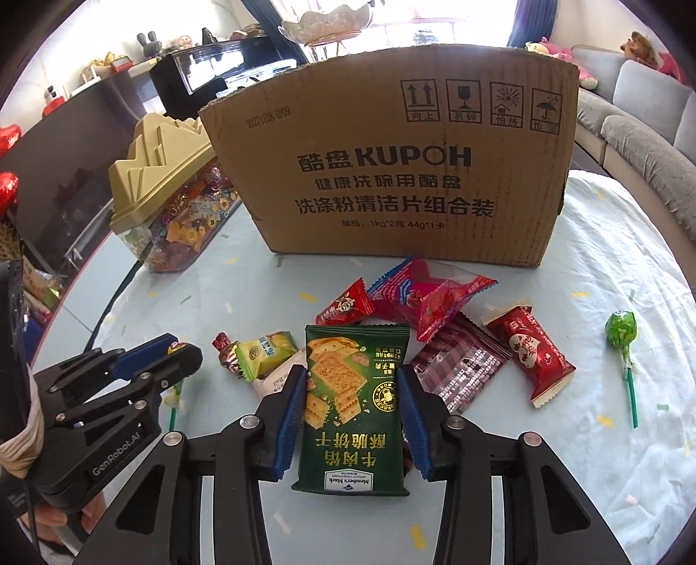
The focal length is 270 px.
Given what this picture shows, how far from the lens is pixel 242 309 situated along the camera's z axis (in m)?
0.211

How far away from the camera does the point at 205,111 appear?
126 mm

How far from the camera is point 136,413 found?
83 mm

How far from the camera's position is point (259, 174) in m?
0.166

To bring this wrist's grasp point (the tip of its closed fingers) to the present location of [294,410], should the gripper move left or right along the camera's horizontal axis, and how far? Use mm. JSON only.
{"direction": "left", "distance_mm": 21}

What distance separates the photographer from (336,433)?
102 mm

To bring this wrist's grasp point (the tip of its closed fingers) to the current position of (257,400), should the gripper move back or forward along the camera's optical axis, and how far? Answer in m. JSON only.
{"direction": "forward", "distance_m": 0.028}

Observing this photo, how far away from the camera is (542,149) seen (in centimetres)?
9.6

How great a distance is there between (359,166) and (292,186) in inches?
2.05

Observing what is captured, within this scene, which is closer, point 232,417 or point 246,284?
point 232,417

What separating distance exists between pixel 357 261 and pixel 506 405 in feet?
0.493

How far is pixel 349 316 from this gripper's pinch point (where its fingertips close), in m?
0.045

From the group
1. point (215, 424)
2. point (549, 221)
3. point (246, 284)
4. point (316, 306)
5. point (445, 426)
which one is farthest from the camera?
point (246, 284)

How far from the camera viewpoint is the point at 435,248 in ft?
0.604

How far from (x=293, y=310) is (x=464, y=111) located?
0.561 feet

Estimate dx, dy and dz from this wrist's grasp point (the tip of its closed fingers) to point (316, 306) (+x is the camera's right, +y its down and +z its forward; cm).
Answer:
(-2.7, -3.1, 6.5)

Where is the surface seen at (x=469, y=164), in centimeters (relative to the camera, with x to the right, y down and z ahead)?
(6.3, -7.3, 12.2)

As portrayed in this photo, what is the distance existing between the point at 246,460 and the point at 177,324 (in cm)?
21.6

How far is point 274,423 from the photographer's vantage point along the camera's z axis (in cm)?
7.6

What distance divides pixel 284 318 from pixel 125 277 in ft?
3.901

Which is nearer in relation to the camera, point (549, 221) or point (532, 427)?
point (532, 427)

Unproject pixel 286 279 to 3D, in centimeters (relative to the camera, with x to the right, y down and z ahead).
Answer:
(-5.4, -1.7, 22.0)

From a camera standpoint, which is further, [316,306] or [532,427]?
[316,306]

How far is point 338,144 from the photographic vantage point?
135mm

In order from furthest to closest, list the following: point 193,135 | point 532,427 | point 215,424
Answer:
point 193,135
point 215,424
point 532,427

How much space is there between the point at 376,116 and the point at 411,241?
0.305ft

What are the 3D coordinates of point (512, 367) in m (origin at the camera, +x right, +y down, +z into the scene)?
(0.093, 0.039, 0.132)
